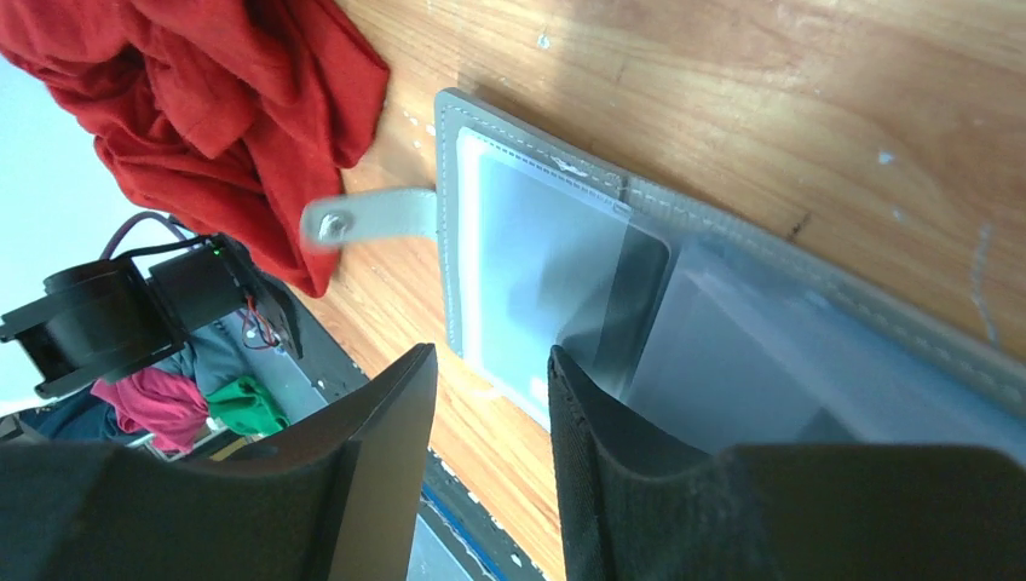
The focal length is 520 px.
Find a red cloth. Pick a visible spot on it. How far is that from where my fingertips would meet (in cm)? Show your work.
Where the fingertips would meet: at (487, 356), depth ≈ 14.9 cm
Red cloth: at (155, 398), depth ≈ 75.8 cm
Ahead = object depth − fingertip depth = 75.8 − 14.9 = 60.9 cm
Right of the fingertips ≈ -51.3 cm
Down from the fingertips ≈ 14.4 cm
Total distance = √(ahead² + right² + down²) = √(60.9² + (-51.3)² + 14.4²) = 80.9 cm
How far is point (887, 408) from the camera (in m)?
0.081
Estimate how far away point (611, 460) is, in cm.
6.9
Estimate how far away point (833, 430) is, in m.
0.086
